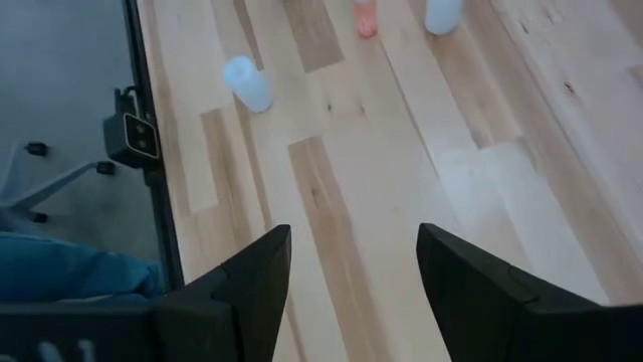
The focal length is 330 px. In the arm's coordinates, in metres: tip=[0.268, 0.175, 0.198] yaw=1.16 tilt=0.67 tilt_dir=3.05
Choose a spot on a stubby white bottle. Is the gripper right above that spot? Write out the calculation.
Stubby white bottle: pixel (443, 15)
Going straight down, the gripper lands at: (389, 261)
Gap right in the image ≈ 0.068 m
Gap up in the image ≈ 0.236 m
Image right, in the arm's axes = (cos(yaw), sin(yaw)) = (cos(1.16), sin(1.16)) = (0.399, 0.917)
Image up, in the arm's axes = (-sin(yaw), cos(yaw)) = (-0.917, 0.399)
Move = gap right × image right + gap up × image up = 0.068 × (0.399, 0.917) + 0.236 × (-0.917, 0.399) = (-0.189, 0.157) m
Target = tip + move = (0.268, 0.175) + (-0.189, 0.157) = (0.079, 0.332) m
Length of the move = √((-0.189)² + 0.157²) = 0.246 m
Lined up (within 0.02 m)? 0.246 ≥ 0.02, so no
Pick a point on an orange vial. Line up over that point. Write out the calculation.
Orange vial: pixel (369, 23)
Going straight down, the gripper lands at: (389, 261)
Gap right in the image ≈ -0.006 m
Gap up in the image ≈ 0.245 m
Image right, in the arm's axes = (cos(yaw), sin(yaw)) = (cos(1.16), sin(1.16)) = (0.399, 0.917)
Image up, in the arm's axes = (-sin(yaw), cos(yaw)) = (-0.917, 0.399)
Move = gap right × image right + gap up × image up = -0.006 × (0.399, 0.917) + 0.245 × (-0.917, 0.399) = (-0.227, 0.092) m
Target = tip + move = (0.268, 0.175) + (-0.227, 0.092) = (0.041, 0.267) m
Length of the move = √((-0.227)² + 0.092²) = 0.245 m
Already lined up (within 0.02 m)? 0.245 ≥ 0.02, so no
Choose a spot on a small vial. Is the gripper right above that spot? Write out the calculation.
Small vial: pixel (246, 80)
Going straight down, the gripper lands at: (389, 261)
Gap right in the image ≈ -0.121 m
Gap up in the image ≈ 0.167 m
Image right, in the arm's axes = (cos(yaw), sin(yaw)) = (cos(1.16), sin(1.16)) = (0.399, 0.917)
Image up, in the arm's axes = (-sin(yaw), cos(yaw)) = (-0.917, 0.399)
Move = gap right × image right + gap up × image up = -0.121 × (0.399, 0.917) + 0.167 × (-0.917, 0.399) = (-0.201, -0.044) m
Target = tip + move = (0.268, 0.175) + (-0.201, -0.044) = (0.067, 0.131) m
Length of the move = √((-0.201)² + (-0.044)²) = 0.206 m
Lined up (within 0.02 m)? 0.206 ≥ 0.02, so no
